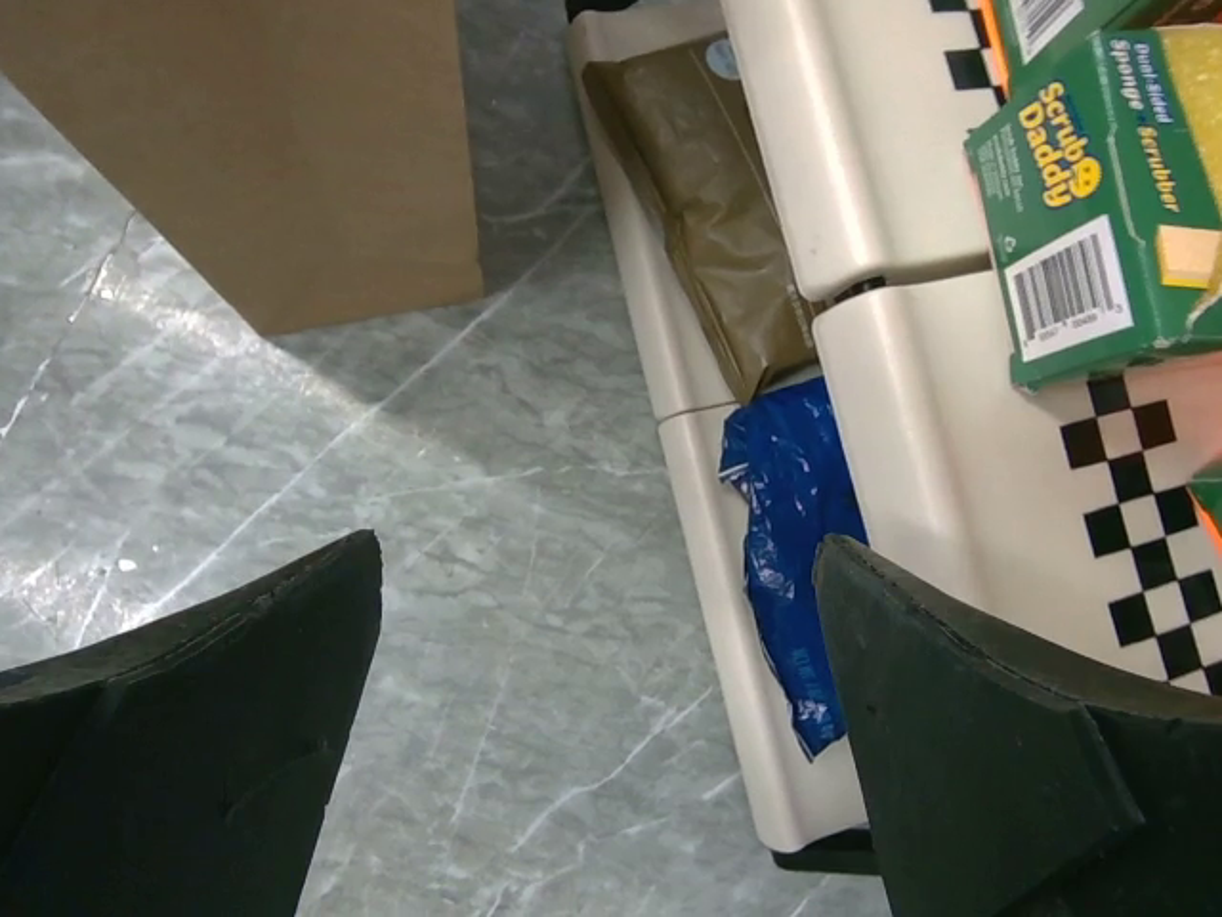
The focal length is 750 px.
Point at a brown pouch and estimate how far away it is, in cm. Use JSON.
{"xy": [716, 211], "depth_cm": 37.9}
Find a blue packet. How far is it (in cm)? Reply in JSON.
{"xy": [783, 516], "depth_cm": 35.3}
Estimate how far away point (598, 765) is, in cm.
39.6
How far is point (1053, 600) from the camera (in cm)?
19.5
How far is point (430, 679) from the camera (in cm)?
38.9
